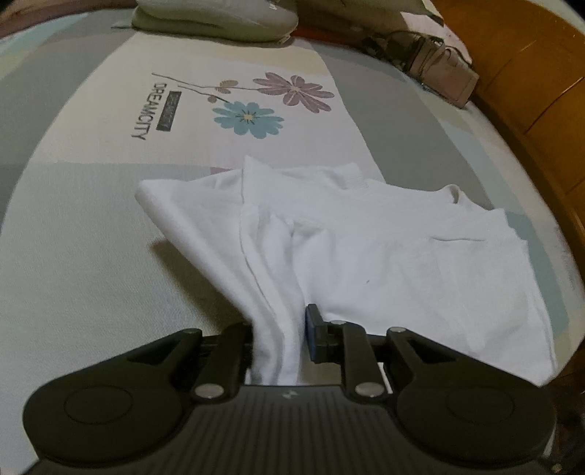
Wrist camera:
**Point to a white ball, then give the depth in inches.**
white ball not found

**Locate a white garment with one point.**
(384,249)

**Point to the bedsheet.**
(238,117)

